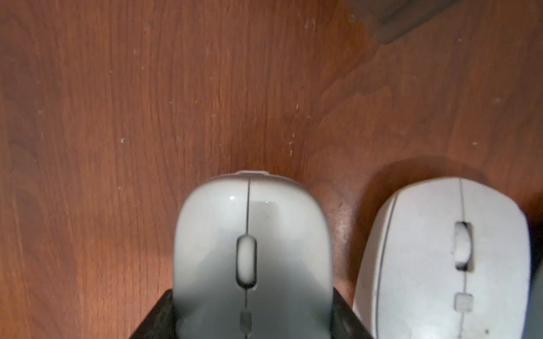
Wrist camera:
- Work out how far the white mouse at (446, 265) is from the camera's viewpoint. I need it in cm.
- 9.7 cm
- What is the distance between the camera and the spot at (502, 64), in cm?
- 10.6 cm
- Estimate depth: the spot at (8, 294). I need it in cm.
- 14.0 cm
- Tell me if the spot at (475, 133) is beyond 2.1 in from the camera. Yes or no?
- yes
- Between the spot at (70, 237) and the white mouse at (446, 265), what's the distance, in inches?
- 7.4 in
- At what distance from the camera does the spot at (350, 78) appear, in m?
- 0.110 m
